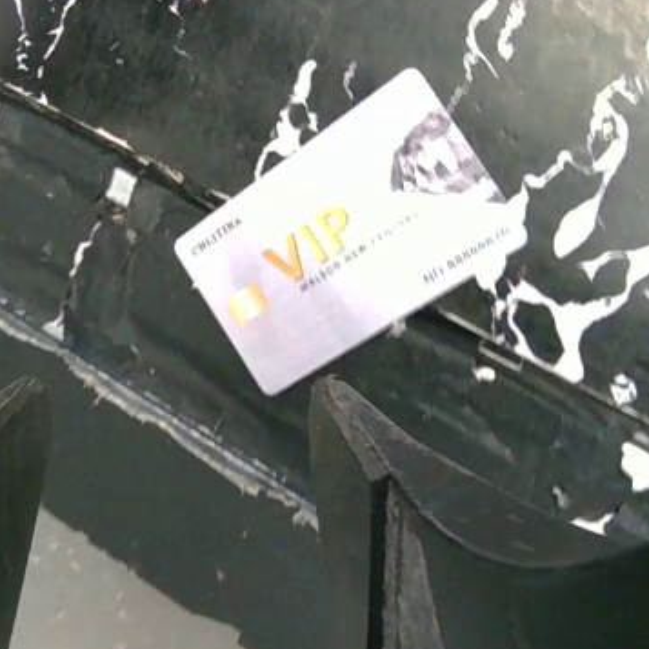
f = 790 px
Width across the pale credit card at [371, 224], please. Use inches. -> around 2.1 in
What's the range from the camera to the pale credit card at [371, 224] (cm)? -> around 21.4 cm
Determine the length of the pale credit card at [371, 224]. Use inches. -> around 3.3 in
